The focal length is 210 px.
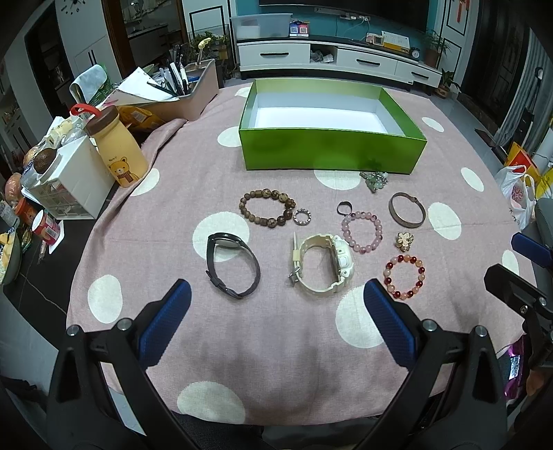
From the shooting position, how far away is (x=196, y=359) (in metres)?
0.174

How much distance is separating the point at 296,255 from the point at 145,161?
316 mm

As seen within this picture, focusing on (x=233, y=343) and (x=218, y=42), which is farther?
(x=218, y=42)

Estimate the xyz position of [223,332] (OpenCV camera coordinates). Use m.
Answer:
(-0.054, 0.116, 0.192)

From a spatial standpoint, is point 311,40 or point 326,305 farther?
point 311,40

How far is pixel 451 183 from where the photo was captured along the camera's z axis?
29.5cm

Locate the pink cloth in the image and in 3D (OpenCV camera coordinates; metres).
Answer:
(277,346), at (0.001, 0.126, 0.183)

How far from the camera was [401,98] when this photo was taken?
0.479 meters

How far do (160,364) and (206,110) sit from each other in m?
0.500

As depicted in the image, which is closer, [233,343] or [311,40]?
[233,343]

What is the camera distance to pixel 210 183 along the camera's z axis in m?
0.303

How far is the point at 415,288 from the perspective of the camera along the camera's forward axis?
0.203 metres

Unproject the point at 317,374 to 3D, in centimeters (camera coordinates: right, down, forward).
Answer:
(4.0, 15.2, 16.5)

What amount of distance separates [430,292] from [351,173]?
0.675ft

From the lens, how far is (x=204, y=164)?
328 mm

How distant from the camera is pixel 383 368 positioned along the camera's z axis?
160mm

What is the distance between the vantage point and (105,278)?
21.8cm

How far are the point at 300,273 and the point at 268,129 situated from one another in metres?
0.178
